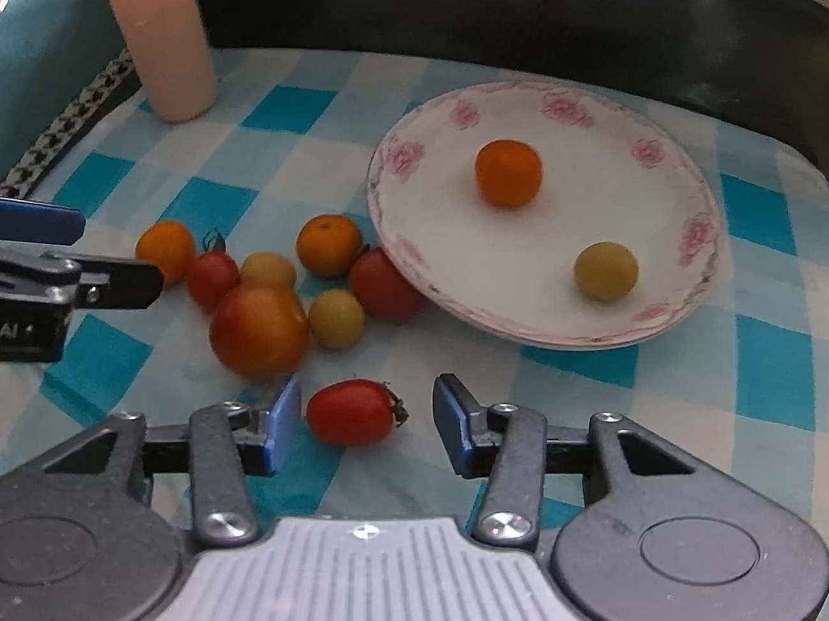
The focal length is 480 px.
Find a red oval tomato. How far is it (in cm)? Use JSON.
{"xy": [353, 412], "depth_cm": 14.5}
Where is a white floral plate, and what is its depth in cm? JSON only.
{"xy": [426, 227], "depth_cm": 23.4}
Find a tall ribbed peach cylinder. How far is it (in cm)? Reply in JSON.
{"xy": [151, 2], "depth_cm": 25.1}
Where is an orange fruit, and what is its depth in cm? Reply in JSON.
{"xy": [507, 173], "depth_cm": 22.4}
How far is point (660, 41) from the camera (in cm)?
24.3
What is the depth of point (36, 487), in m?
0.054
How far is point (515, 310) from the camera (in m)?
0.201
